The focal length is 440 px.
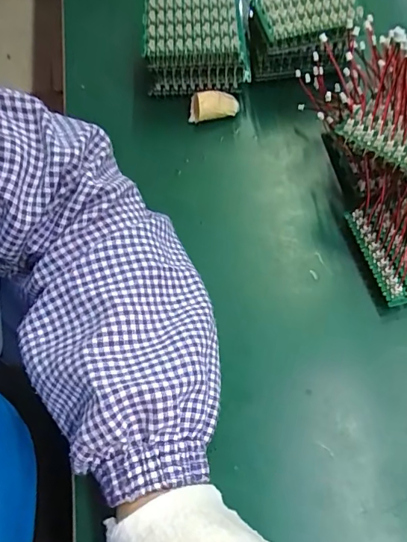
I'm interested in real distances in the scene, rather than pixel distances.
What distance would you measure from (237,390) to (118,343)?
9.7cm

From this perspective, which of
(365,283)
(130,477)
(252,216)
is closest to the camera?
(130,477)

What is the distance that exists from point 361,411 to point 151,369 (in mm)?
147

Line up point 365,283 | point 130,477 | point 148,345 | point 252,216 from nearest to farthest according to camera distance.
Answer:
point 130,477 → point 148,345 → point 365,283 → point 252,216

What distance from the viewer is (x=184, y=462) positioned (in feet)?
0.727

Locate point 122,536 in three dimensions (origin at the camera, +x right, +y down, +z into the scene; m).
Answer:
(-0.039, 0.126, 0.195)

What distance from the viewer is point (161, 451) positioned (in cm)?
21.8

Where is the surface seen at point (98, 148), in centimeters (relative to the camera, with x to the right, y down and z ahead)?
(-6.5, -7.5, 29.0)

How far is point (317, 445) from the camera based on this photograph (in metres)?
0.267

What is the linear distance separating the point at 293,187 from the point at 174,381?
0.696 feet

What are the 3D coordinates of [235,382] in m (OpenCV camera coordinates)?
(0.022, 0.078, 0.294)

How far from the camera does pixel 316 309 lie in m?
0.316

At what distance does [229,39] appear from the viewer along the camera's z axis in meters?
0.378

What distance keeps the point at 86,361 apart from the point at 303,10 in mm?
332

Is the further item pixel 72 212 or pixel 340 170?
pixel 340 170

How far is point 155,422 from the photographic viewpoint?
0.705ft

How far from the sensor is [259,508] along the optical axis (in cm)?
25.1

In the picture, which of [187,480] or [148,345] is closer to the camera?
[187,480]

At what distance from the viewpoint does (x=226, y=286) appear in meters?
0.335

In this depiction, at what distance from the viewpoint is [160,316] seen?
0.263 meters

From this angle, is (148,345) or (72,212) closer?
(148,345)

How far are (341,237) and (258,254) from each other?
65mm

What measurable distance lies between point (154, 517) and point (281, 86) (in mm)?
360
